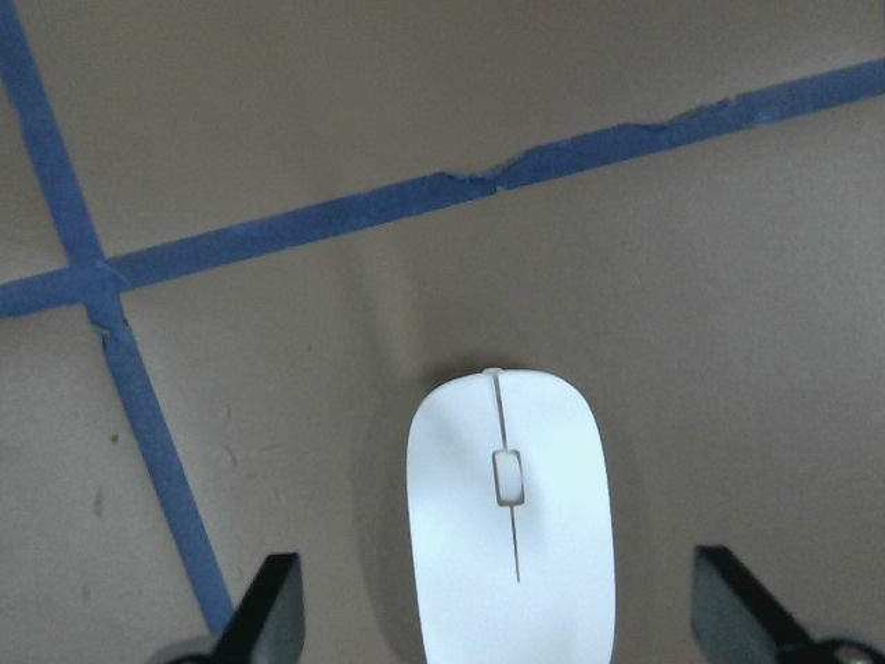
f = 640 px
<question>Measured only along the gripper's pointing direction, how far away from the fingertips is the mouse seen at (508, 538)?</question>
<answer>27 millimetres.</answer>
